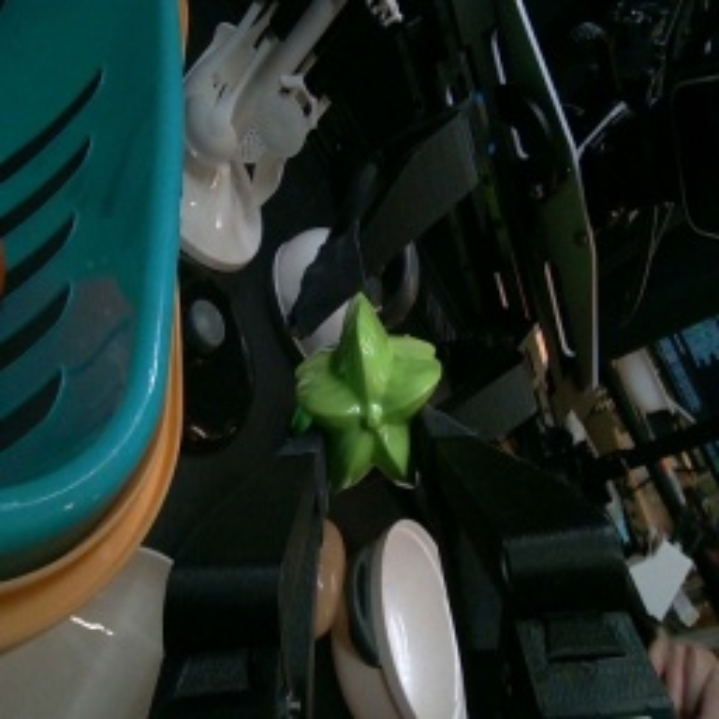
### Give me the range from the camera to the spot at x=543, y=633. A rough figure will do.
about 0.07m

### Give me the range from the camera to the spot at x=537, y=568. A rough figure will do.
about 0.07m

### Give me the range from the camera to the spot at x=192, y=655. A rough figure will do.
about 0.07m

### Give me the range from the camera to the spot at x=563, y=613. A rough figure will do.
about 0.07m

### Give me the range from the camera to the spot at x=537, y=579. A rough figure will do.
about 0.07m

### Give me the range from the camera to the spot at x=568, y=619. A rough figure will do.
about 0.07m

